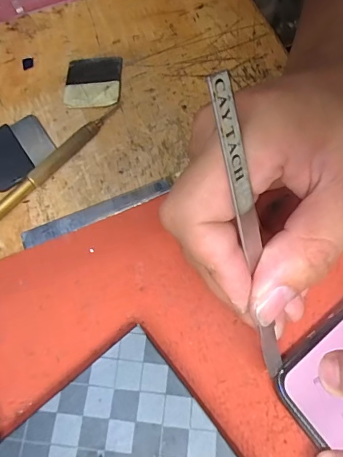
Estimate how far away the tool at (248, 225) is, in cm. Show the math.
Edge pixels: (217, 73), (276, 374)
Physical size parallel to the image plane ≈ 11.4 cm
Size in pixels = √((276 - 217)² + (374 - 73)²) = 307 px
Focal length ≈ 410 px
Distance from the camera = focal length × physical size / size in pixels = 410 × 11.4 / 307 = 15.2 cm
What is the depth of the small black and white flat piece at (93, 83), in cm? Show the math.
Edge pixels: (65, 82), (121, 82)
Physical size parallel to the image plane ≈ 3.6 cm
Size in pixels = 121 - 65 = 56 px
Distance from the camera = focal length × physical size / size in pixels = 410 × 3.6 / 56 = 26.4 cm
